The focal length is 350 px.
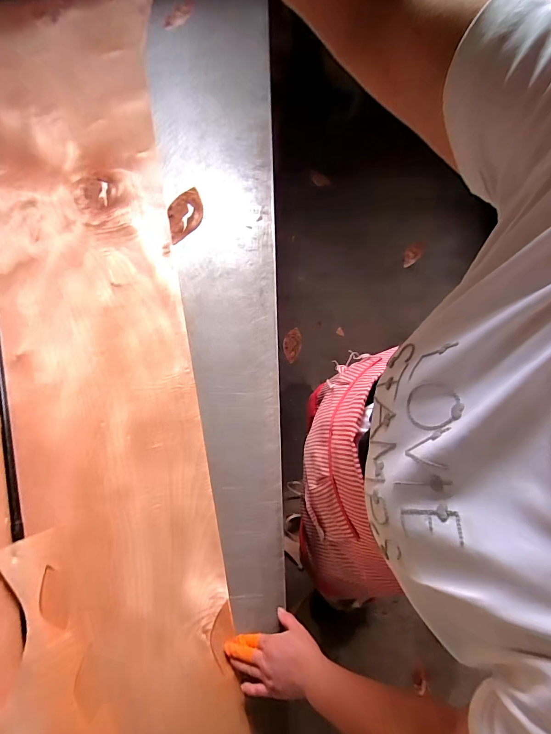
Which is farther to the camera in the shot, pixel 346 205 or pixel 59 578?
pixel 346 205

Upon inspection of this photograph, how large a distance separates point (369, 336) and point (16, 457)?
4.346ft

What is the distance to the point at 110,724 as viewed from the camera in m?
0.52

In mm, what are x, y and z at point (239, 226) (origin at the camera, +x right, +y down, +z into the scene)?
(-88, -344, 867)

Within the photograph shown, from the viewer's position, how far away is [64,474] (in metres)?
0.65

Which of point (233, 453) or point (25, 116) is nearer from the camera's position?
point (233, 453)

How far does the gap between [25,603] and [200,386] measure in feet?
1.47

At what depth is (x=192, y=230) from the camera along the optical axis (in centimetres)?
86.7

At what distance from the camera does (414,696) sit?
390mm

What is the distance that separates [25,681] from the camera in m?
0.53

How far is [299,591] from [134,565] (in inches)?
30.89

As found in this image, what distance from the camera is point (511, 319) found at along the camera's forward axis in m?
0.23

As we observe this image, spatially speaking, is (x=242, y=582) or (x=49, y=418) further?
(x=49, y=418)

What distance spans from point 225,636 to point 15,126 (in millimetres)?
1421

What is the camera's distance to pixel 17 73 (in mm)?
1168

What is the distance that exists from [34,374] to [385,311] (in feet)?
4.47

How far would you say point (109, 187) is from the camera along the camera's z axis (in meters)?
0.91

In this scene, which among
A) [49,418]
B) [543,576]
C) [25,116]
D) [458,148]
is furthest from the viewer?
[25,116]

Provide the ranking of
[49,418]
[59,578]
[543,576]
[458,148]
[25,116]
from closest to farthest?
[543,576] → [458,148] → [59,578] → [49,418] → [25,116]

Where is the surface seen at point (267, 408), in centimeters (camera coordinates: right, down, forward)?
(-1.6, 8.4, 72.3)

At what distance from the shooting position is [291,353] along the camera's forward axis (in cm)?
156.6

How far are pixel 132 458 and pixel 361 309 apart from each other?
4.062ft

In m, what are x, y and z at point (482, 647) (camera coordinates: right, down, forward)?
(0.137, 0.187, 0.235)
